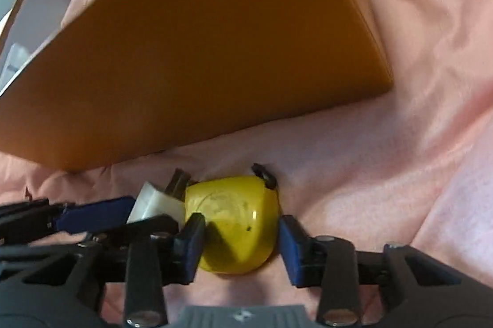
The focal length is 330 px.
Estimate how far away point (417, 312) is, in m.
0.053
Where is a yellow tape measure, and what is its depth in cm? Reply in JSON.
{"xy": [232, 226], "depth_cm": 13.7}
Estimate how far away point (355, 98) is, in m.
0.145
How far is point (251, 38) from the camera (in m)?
0.110
